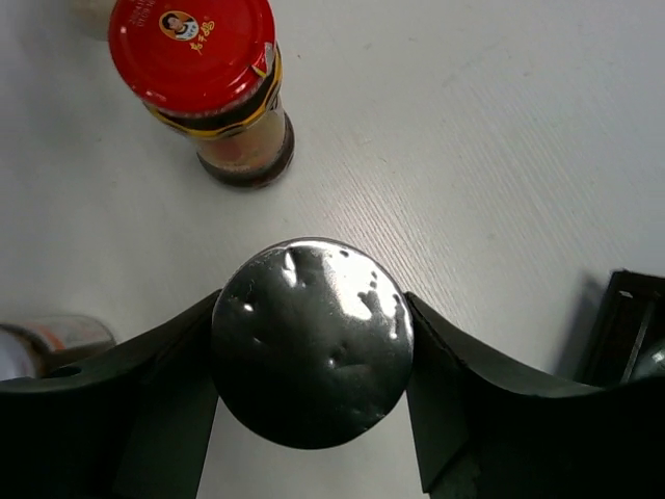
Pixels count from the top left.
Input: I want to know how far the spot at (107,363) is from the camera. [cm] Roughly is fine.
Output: 8 cm
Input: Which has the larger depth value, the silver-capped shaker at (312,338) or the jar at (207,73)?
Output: the jar
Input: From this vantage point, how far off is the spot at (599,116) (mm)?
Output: 301 mm
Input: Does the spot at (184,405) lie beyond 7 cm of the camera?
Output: yep
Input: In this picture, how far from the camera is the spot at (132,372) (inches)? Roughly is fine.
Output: 3 in
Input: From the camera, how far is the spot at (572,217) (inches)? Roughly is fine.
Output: 12 in
